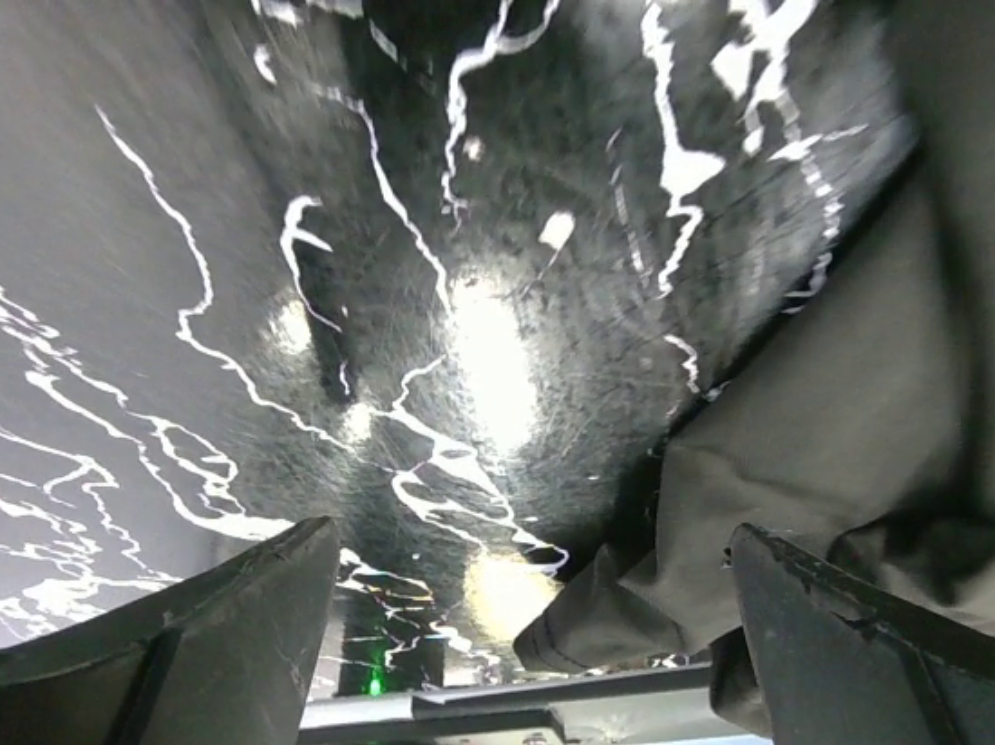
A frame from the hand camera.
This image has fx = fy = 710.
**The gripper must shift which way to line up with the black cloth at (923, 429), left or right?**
Right, as far as I can tell.

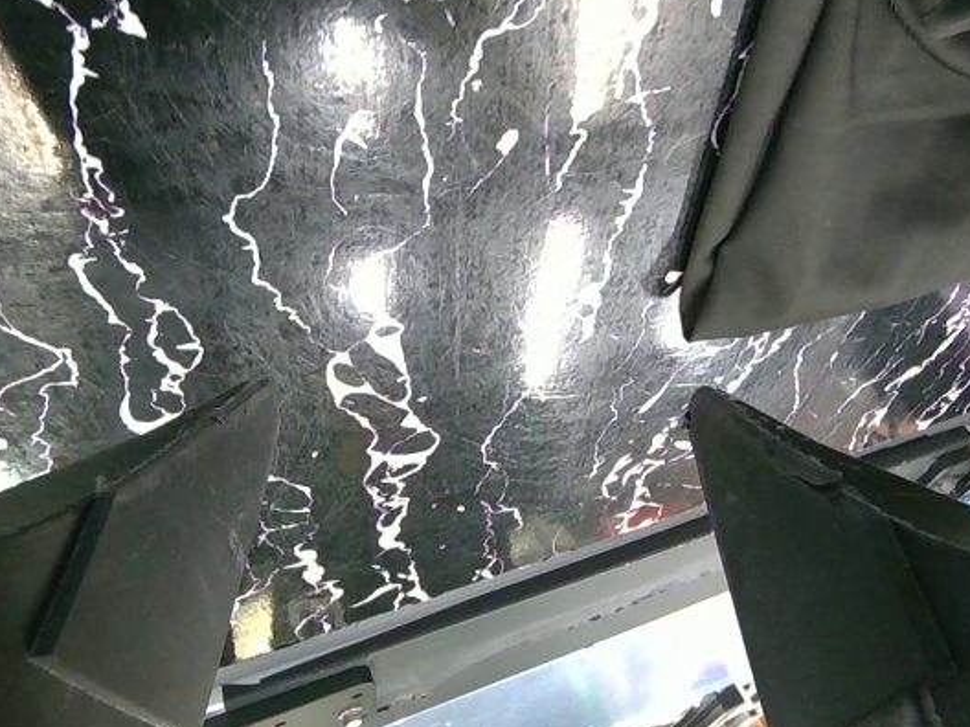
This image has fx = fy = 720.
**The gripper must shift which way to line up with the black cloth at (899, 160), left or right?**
Right, as far as I can tell.

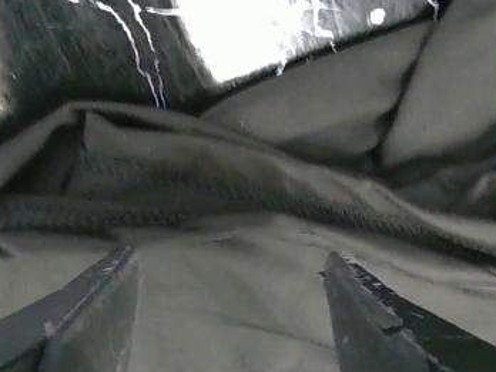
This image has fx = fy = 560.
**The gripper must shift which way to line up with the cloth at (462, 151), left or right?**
Right, as far as I can tell.

